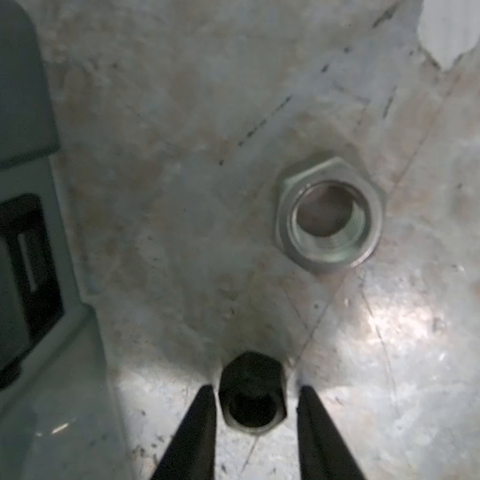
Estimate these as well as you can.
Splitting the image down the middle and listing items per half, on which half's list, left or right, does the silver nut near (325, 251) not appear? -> Left.
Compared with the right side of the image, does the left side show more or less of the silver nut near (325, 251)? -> Less.
